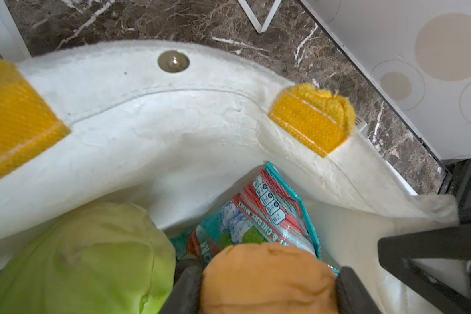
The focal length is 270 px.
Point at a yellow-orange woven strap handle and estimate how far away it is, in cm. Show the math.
Pixel: (317, 115)
Opposite edges: (285, 90), (347, 138)
Size in pixels = √((347 - 285)² + (138 - 90)²) = 78 px
Actual size ≈ 3.7 cm
Distance from the camera = focal length × actual size / size in pixels = 270 × 3.7 / 78 = 12.8 cm
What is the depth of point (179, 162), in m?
0.176
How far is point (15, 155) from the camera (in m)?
0.094
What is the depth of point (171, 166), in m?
0.175
